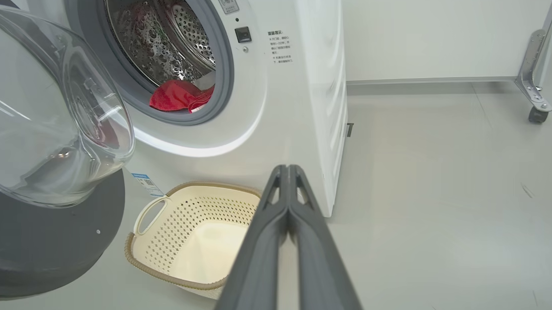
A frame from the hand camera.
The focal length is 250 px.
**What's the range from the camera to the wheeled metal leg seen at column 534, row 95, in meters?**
0.720 m

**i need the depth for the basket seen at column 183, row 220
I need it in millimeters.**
635 mm

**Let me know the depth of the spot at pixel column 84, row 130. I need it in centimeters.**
32.9 cm

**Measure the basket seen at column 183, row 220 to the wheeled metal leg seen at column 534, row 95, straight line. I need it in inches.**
42.9 in

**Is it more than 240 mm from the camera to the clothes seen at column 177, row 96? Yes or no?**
Yes

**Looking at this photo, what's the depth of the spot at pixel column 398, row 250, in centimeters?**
51.2 cm

